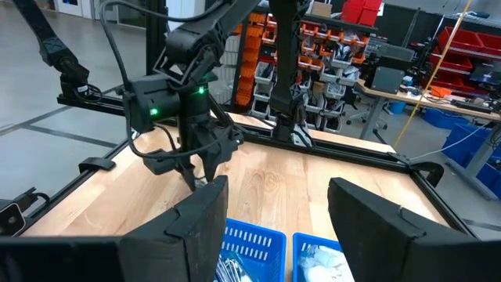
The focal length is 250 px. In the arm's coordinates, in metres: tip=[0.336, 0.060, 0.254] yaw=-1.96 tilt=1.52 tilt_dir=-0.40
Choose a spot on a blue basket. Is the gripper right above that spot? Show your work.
Blue basket: pixel (258, 243)
Going straight down, the gripper lands: below the image
Gap right in the image: about 0.032 m
Gap up in the image: about 0.178 m
Image right, in the arm's axes = (cos(yaw), sin(yaw)) = (cos(-1.96), sin(-1.96)) = (-0.379, -0.925)
Image up, in the arm's axes = (-sin(yaw), cos(yaw)) = (0.925, -0.379)
Move = gap right * image right + gap up * image up = 0.032 * (-0.379, -0.925) + 0.178 * (0.925, -0.379) = (0.153, -0.097) m
Goal = tip + move = (0.336, 0.060) + (0.153, -0.097) = (0.489, -0.037) m
Length of the move = sqrt(0.153^2 + (-0.097)^2) = 0.181 m
Lined up (within 0.02 m)? 0.181 >= 0.02, so no
